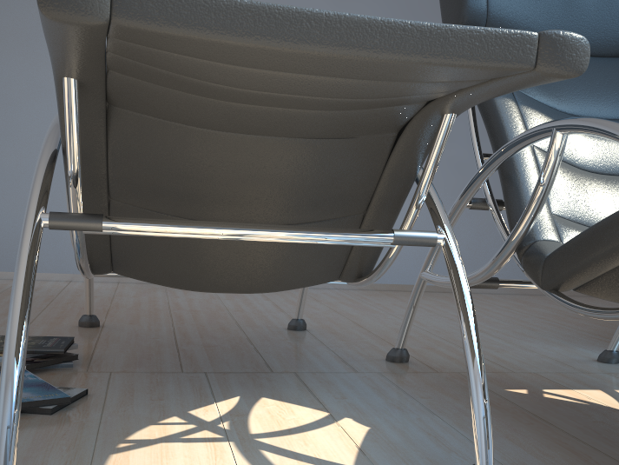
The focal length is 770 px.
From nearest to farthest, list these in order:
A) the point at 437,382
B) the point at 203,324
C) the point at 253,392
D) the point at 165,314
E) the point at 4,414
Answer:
the point at 4,414 → the point at 253,392 → the point at 437,382 → the point at 203,324 → the point at 165,314

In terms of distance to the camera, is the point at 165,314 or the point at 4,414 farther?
the point at 165,314

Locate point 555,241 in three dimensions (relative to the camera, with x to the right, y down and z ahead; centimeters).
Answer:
(55, 2, 170)

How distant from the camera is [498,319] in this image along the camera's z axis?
3.56 m

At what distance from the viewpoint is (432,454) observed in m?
1.48

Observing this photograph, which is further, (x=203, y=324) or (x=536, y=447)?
(x=203, y=324)

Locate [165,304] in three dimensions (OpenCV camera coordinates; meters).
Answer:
(-0.65, 0.33, 3.51)

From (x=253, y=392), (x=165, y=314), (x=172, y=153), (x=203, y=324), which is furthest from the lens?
(x=165, y=314)

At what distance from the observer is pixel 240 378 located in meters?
2.08

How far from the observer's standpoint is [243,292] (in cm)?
185

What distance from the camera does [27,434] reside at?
151 centimetres

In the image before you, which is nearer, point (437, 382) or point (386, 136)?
point (386, 136)

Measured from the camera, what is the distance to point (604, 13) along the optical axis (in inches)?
87.9

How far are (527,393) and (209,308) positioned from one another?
1.75 meters

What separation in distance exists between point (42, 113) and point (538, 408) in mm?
3245

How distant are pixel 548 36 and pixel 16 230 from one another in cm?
380

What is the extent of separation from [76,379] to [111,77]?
1.00 metres

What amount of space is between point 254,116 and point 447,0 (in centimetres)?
113

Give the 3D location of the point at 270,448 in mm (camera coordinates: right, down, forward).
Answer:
(-75, 417, 1478)

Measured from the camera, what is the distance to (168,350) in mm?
2421

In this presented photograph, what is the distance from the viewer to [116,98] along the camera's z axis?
1338 millimetres

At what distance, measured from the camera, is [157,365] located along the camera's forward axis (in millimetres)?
2195

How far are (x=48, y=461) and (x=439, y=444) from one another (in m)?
0.75
